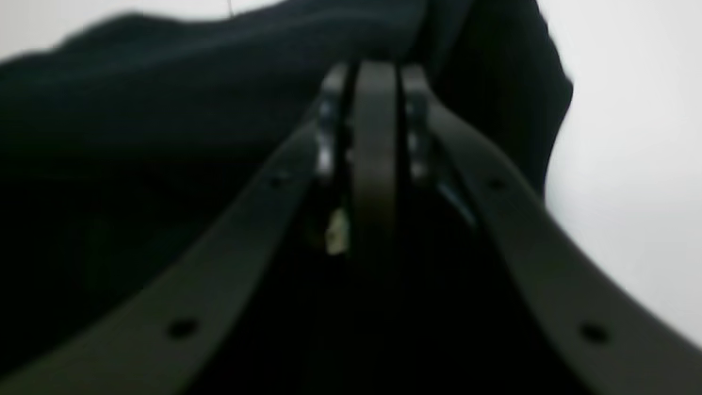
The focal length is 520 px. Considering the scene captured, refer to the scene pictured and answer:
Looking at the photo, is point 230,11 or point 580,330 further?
point 230,11

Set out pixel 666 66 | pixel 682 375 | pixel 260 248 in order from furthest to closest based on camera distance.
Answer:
pixel 666 66 > pixel 260 248 > pixel 682 375

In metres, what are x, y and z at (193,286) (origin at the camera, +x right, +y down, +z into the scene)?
(-0.019, 0.011, 0.066)

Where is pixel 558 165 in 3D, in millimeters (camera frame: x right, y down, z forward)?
(83, -13, 202)

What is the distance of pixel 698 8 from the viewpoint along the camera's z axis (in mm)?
186

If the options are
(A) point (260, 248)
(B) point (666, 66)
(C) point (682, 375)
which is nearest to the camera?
(C) point (682, 375)

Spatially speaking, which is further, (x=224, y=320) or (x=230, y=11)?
(x=230, y=11)

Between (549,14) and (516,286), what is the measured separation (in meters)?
0.172

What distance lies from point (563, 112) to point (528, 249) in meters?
0.149

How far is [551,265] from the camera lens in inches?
2.62

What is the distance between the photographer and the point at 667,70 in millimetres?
190

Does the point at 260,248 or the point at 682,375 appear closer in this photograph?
the point at 682,375

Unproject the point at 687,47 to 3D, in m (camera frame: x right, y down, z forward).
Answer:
(0.131, -0.058, 0.187)

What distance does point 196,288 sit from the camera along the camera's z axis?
66 millimetres

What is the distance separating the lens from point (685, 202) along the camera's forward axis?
0.190m

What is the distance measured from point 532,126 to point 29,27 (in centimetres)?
25.8

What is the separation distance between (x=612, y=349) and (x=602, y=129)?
0.546 ft

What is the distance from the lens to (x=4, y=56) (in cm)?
27.8

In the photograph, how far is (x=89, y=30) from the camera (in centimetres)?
26.1

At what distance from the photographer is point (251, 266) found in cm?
6.9

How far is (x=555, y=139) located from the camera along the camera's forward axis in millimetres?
201

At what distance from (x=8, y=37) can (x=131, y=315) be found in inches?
11.12
